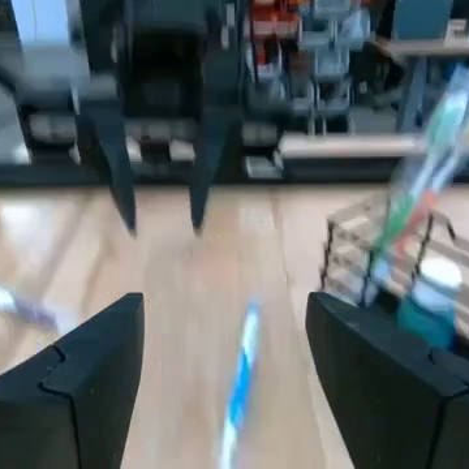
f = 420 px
[INFO] the toothbrush at <236, 409> offset above or below gripper aim (wrist camera): 0.156 metres down.
[INFO] the toothbrush at <236, 409> horizontal offset from tool tip: 0.025 metres right.
[INFO] fingertips to the blue bottle at <426, 306>: 0.201 metres.
[INFO] the toothbrush at <236, 409> ahead of fingertips along the gripper's pointing direction: 0.133 metres.
